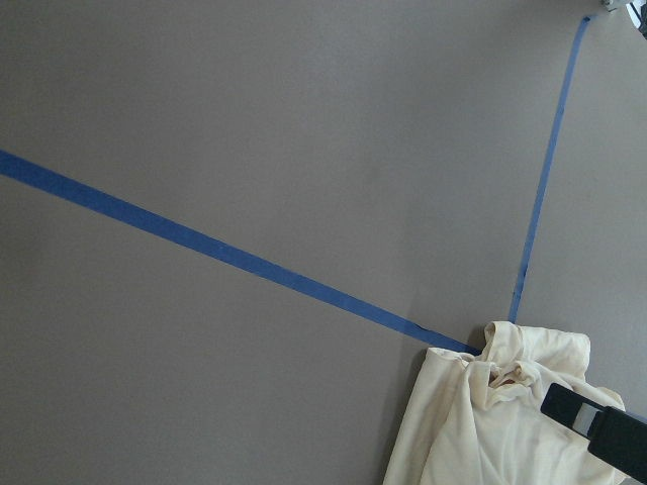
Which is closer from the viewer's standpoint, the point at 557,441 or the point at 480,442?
the point at 480,442

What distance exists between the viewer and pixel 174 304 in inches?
9.61

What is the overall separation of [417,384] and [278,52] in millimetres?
236

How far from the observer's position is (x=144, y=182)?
236mm

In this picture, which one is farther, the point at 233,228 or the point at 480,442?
the point at 480,442

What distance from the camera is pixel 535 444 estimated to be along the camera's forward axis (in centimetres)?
38.5

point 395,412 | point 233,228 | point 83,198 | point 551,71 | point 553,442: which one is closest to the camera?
point 83,198

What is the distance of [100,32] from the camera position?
0.225m

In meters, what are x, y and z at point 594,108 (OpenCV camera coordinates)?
(0.266, -0.135, 0.461)

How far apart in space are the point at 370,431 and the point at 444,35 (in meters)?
0.288

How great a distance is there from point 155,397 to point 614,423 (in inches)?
9.15

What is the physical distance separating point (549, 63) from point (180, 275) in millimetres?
372

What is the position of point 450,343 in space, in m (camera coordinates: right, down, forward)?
(0.095, 0.074, 0.354)

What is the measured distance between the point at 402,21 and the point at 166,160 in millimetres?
195

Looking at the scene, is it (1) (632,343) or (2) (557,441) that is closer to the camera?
(2) (557,441)

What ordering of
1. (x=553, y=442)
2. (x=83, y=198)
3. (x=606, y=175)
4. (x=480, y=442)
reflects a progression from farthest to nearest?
(x=606, y=175) → (x=553, y=442) → (x=480, y=442) → (x=83, y=198)

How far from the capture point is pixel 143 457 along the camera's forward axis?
0.236 metres

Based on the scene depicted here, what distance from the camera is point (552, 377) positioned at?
398 mm

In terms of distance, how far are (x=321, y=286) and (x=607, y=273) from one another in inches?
13.41

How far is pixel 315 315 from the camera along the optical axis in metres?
0.290

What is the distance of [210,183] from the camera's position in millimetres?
254

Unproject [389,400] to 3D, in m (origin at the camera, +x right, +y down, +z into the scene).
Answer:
(0.045, 0.107, 0.322)

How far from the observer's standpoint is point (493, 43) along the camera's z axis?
14.92 inches
